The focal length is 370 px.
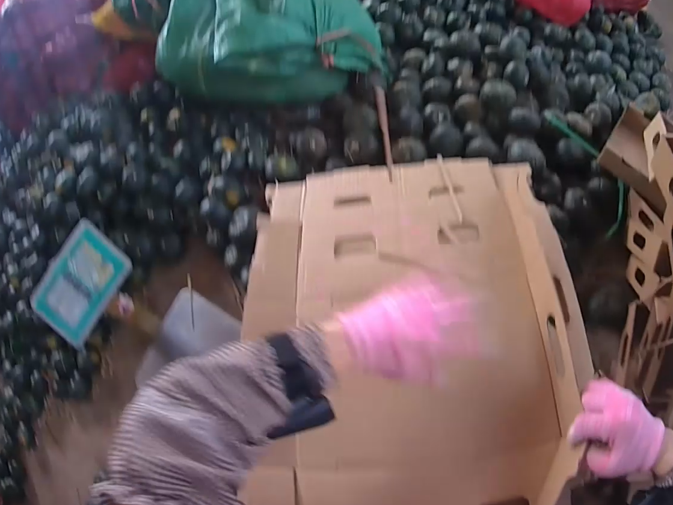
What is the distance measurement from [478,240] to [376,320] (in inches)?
7.96

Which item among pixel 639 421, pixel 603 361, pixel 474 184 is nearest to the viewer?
pixel 639 421

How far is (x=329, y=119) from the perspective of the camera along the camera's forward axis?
1016 mm

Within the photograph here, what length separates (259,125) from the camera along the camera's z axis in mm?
1097

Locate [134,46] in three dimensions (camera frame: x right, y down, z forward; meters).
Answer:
(-1.085, -1.000, 1.483)

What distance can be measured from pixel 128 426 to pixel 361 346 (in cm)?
21.7

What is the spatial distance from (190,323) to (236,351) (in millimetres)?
617

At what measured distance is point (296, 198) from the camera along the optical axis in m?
0.57

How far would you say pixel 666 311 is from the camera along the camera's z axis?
0.46m

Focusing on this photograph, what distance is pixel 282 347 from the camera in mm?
314

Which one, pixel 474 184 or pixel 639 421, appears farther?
pixel 474 184

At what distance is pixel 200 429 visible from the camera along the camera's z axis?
23.2cm

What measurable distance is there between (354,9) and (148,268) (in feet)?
3.41

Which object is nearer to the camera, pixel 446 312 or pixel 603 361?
pixel 446 312

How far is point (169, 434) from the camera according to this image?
219 millimetres

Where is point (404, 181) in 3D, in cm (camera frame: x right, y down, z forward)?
(10.1, -10.5, 53.7)

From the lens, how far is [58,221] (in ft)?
3.07

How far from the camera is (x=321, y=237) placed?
0.52 metres

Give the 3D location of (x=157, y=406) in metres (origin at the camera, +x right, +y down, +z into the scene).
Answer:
(-0.140, 0.123, 0.246)

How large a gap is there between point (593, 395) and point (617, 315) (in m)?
0.54

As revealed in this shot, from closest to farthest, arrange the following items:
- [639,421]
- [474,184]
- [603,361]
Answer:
[639,421], [474,184], [603,361]

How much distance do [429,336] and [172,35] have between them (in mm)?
1172
